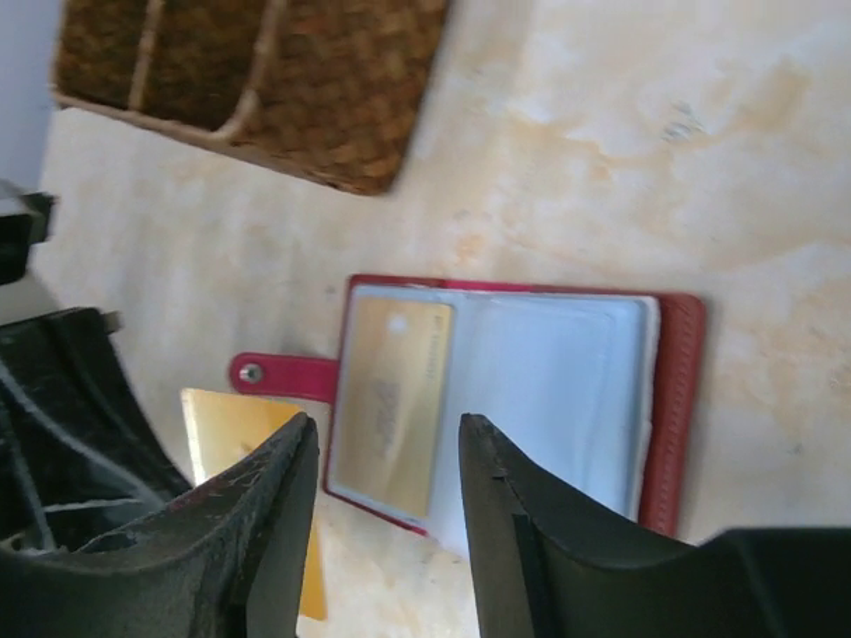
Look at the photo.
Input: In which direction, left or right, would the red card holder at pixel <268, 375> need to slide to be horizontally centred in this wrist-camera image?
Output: Right.
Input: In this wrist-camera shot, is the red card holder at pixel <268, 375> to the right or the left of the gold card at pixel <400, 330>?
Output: Left.
